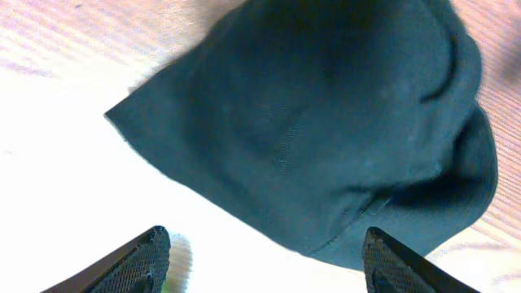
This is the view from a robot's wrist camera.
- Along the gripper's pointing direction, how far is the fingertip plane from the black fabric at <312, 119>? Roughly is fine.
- 4in.
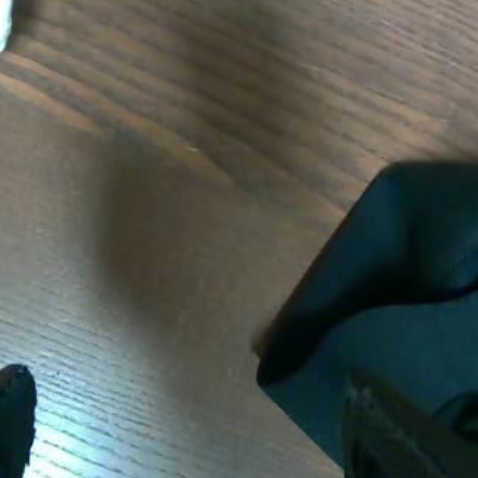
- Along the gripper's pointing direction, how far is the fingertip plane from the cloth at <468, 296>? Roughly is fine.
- 4in.
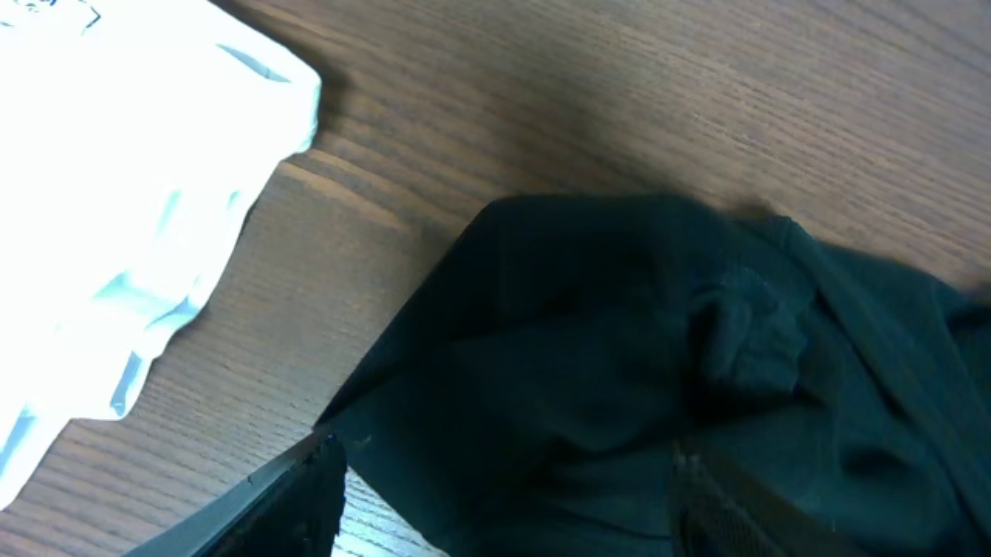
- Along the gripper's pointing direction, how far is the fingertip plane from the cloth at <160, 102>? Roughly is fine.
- 5in.
